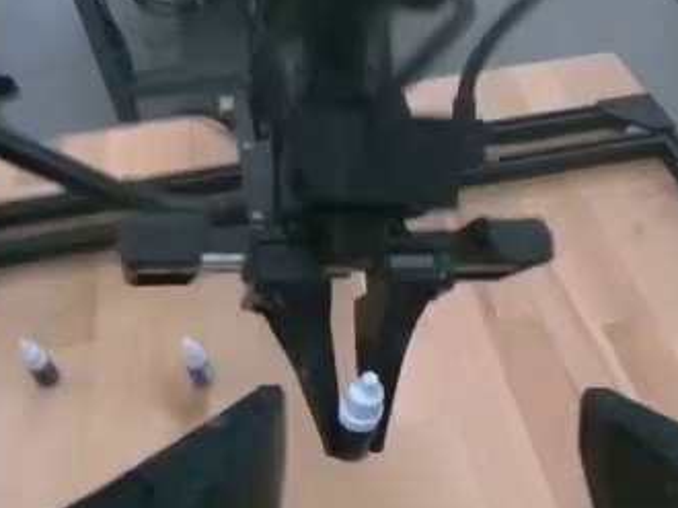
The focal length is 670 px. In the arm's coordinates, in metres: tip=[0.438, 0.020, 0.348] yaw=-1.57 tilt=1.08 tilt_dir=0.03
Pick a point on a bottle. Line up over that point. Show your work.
Bottle: pixel (360, 406)
Where the gripper would land: below the picture
Offset right in the picture ~ -0.019 m
Offset up in the picture ~ 0.087 m
Picture right, in the arm's axes = (cos(yaw), sin(yaw)) = (cos(-1.57), sin(-1.57)) = (0.001, -1.000)
Picture up, in the arm's axes = (-sin(yaw), cos(yaw)) = (1.000, 0.001)
Move = offset right * picture right + offset up * picture up = -0.019 * (0.001, -1.000) + 0.087 * (1.000, 0.001) = (0.087, 0.019) m
New position = tip + move = (0.438, 0.020) + (0.087, 0.019) = (0.525, 0.039) m
Distance to move = sqrt(0.087**2 + 0.019**2) = 0.089 m
Lined up before moving (within 0.02 m)? 0.089 >= 0.02, so no
